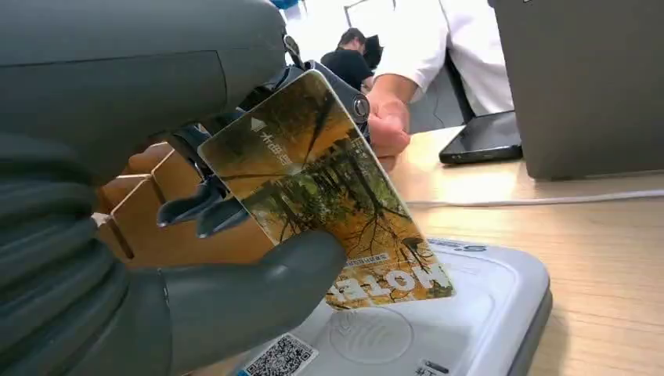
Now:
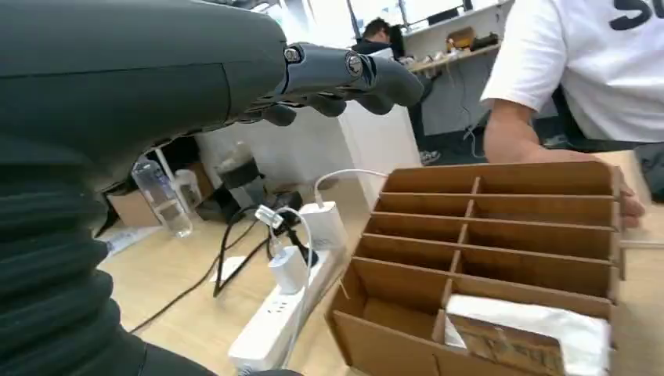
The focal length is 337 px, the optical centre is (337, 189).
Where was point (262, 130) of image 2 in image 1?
hidden
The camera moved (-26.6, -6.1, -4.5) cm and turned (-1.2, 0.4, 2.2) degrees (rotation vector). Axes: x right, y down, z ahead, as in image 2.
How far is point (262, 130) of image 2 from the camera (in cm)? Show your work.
Match in image 1: hidden, so can't triangulate
Depth by eye: about 76.7 cm
